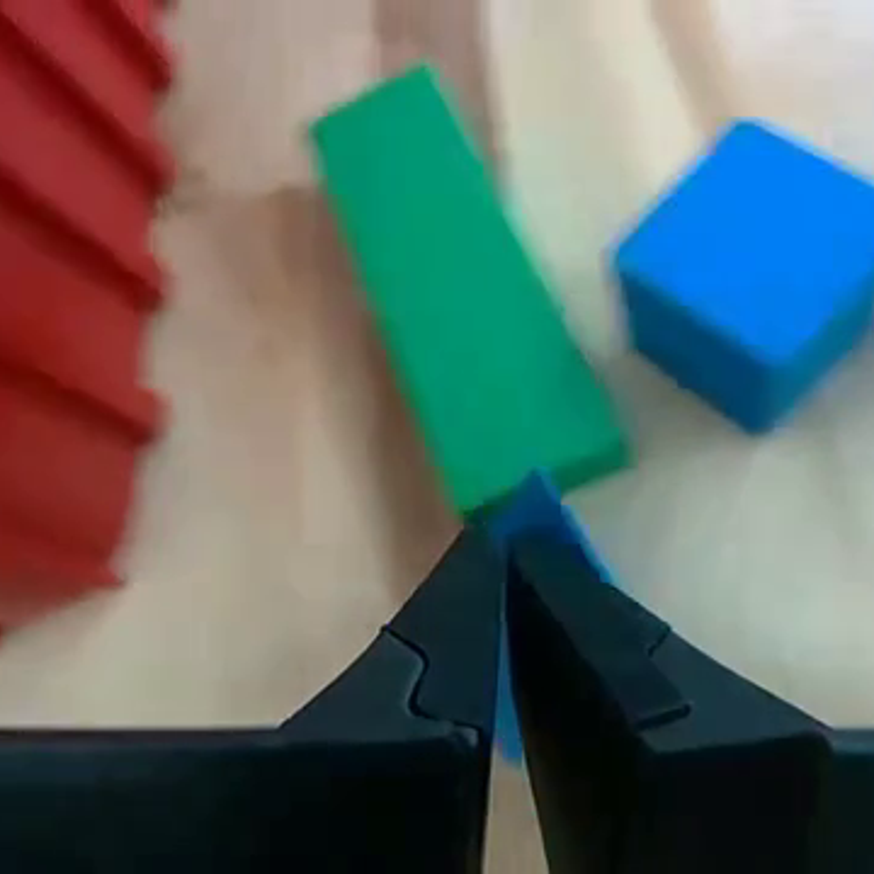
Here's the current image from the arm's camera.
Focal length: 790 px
If the robot grabbed at the view's centre and missed the small blue block @ (761, 258), on which side of the small blue block @ (761, 258) did that attempt land, right or left? left
If a divider were set up midway between the green block @ (511, 401) and the small blue block @ (761, 258), which compartment would the small blue block @ (761, 258) end up in, from the camera's view: right or left? right
